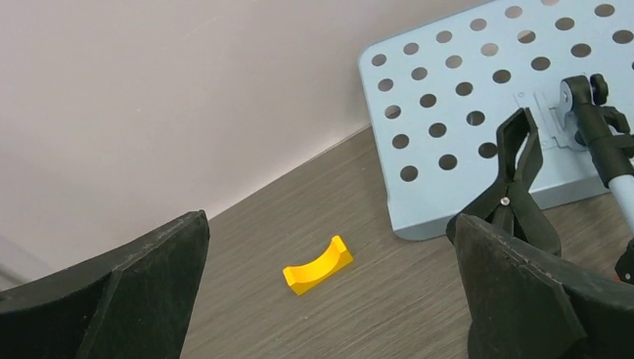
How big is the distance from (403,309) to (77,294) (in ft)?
1.251

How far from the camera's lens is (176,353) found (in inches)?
4.94

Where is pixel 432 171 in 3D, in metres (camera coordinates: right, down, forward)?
(0.125, -0.008, 0.448)

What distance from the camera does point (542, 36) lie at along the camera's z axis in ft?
1.533

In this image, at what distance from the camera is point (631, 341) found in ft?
0.193

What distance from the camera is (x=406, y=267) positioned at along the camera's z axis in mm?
449

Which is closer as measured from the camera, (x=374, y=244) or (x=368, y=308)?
(x=368, y=308)

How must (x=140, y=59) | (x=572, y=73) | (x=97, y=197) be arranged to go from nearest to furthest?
(x=572, y=73), (x=140, y=59), (x=97, y=197)

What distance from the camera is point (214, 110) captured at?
560 mm

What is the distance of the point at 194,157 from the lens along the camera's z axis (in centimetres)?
59.0

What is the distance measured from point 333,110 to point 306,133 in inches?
2.04

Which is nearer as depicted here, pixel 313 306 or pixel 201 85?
pixel 313 306

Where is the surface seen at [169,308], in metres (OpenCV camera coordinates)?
(-0.040, 0.035, 0.118)

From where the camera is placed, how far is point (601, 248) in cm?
37.6

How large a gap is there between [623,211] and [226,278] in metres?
0.435

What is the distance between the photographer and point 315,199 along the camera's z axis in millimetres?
574

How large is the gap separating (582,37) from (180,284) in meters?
0.501

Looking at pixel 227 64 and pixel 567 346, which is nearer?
pixel 567 346

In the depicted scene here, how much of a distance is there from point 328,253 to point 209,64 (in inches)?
10.69

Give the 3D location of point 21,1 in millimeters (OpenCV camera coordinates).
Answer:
(-296, -179, 431)

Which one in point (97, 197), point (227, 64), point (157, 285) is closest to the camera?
point (157, 285)

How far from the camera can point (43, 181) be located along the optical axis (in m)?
0.544

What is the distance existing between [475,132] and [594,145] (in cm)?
12.4
